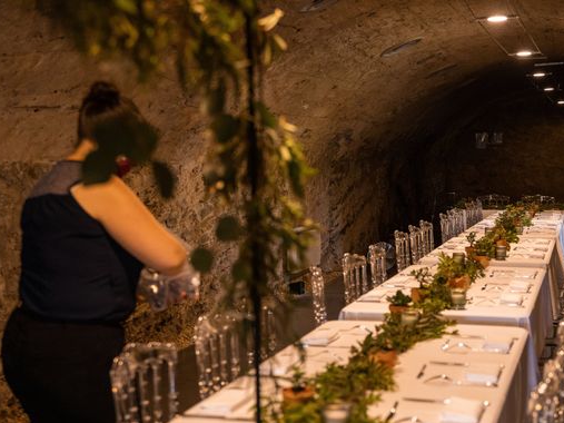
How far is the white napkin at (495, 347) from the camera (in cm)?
457.8
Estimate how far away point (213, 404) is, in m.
3.627
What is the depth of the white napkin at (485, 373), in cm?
401.2
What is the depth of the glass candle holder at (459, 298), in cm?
563.3
